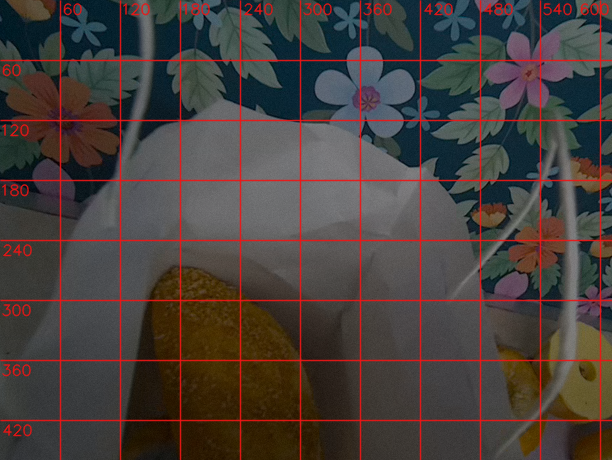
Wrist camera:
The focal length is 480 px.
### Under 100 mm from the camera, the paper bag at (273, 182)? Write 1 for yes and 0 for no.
0

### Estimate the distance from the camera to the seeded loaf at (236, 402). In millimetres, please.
about 191 mm

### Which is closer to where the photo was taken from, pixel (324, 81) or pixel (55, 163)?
pixel (324, 81)

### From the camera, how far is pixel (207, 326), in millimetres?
about 204 mm

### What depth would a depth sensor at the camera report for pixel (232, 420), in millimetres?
about 188 mm

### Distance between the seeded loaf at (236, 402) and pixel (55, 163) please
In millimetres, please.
about 399 mm

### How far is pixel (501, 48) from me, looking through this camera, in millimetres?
about 374 mm

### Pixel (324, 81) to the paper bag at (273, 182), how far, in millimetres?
about 219 mm

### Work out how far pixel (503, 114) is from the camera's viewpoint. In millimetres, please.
about 414 mm

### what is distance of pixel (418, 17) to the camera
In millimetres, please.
about 368 mm

